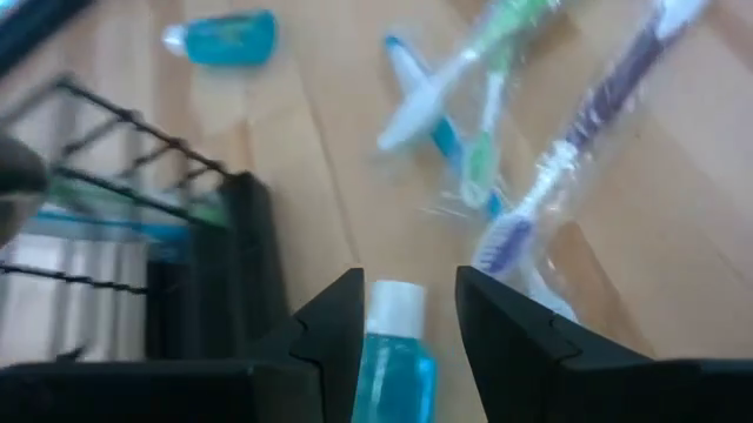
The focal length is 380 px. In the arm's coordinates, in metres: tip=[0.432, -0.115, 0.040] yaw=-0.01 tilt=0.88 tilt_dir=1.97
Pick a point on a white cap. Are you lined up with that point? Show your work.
White cap: at (398, 297)
Going straight down, the gripper lands at: (456, 308)
Gap right in the image ≈ -0.017 m
Gap up in the image ≈ 0.003 m
Image right, in the arm's axes = (cos(yaw), sin(yaw)) = (cos(-0.01), sin(-0.01)) = (1.000, -0.010)
Image up, in the arm's axes = (-sin(yaw), cos(yaw)) = (0.010, 1.000)
Move = gap right * image right + gap up * image up = -0.017 * (1.000, -0.010) + 0.003 * (0.010, 1.000) = (-0.017, 0.003) m
Goal = tip + move = (0.432, -0.115) + (-0.017, 0.003) = (0.415, -0.112) m
Distance to move = sqrt((-0.017)^2 + 0.003^2) = 0.017 m
Lined up (within 0.02 m)? 0.017 < 0.02, so yes
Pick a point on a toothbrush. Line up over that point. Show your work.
Toothbrush: at (508, 236)
Going straight down, the gripper lands at: (456, 308)
Gap right in the image ≈ 0.024 m
Gap up in the image ≈ 0.024 m
Image right, in the arm's axes = (cos(yaw), sin(yaw)) = (cos(-0.01), sin(-0.01)) = (1.000, -0.010)
Image up, in the arm's axes = (-sin(yaw), cos(yaw)) = (0.010, 1.000)
Move = gap right * image right + gap up * image up = 0.024 * (1.000, -0.010) + 0.024 * (0.010, 1.000) = (0.024, 0.024) m
Goal = tip + move = (0.432, -0.115) + (0.024, 0.024) = (0.456, -0.091) m
Distance to move = sqrt(0.024^2 + 0.024^2) = 0.034 m
Already lined up (within 0.02 m)? 0.034 >= 0.02, so no
